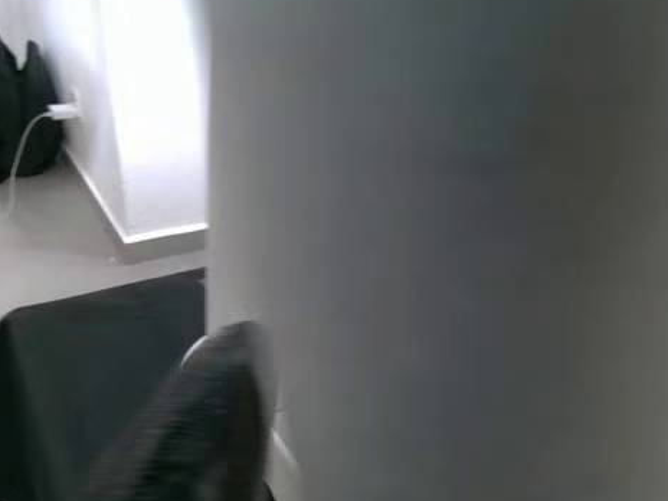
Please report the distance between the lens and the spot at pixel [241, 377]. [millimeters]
76 mm
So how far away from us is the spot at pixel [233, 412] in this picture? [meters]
0.071 m
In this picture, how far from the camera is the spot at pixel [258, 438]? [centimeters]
7.8 cm
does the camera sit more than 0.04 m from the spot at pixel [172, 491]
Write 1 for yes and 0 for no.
1
